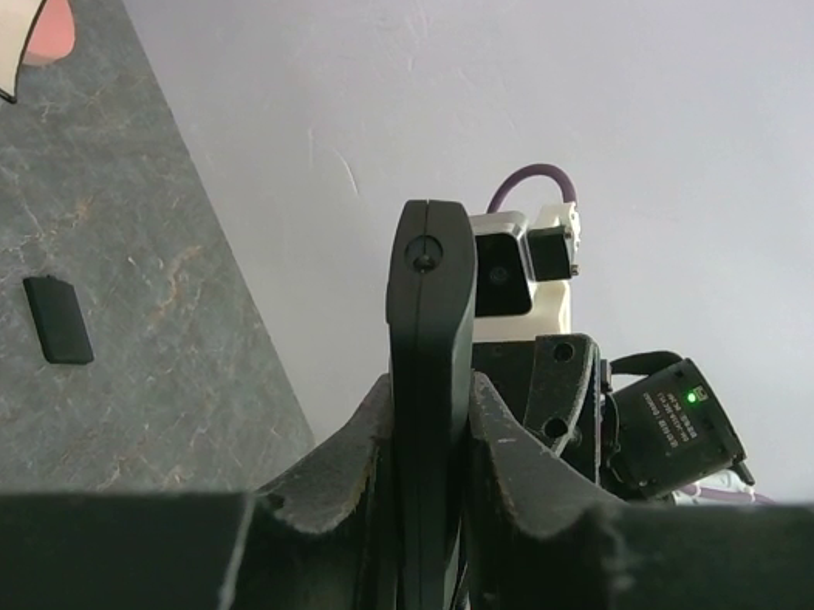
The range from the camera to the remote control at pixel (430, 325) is 0.08m.
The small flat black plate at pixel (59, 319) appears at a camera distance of 0.38m.
